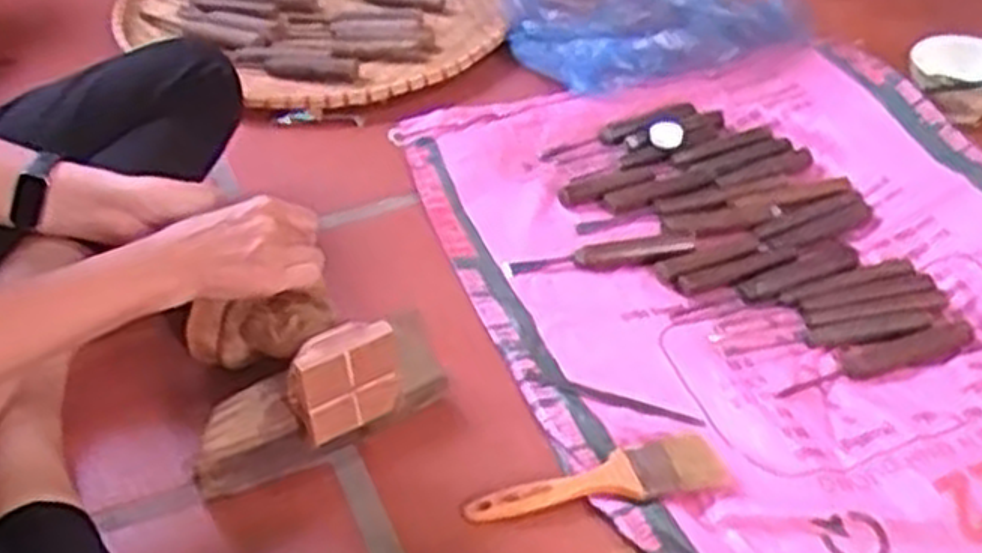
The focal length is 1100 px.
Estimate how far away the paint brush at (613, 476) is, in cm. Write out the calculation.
Opposite edges: (462, 510), (728, 470)
Physical span across the view ≈ 19.0 cm
Span in the image = √((728 − 462)² + (510 − 470)²) = 269 px
Distance from the camera = focal length × physical span ÷ span in the image = 1100 × 19.0 ÷ 269 = 77.7 cm
